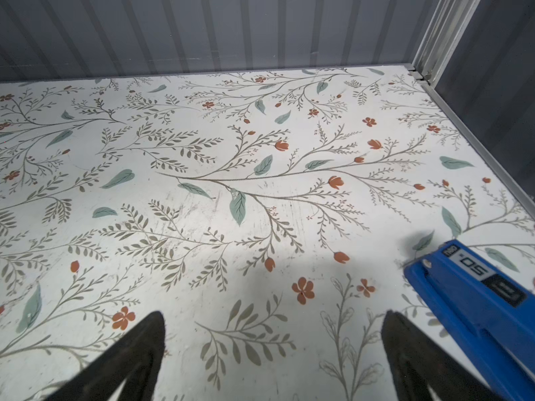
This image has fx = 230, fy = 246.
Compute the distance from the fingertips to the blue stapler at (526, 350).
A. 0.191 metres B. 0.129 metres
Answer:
B.
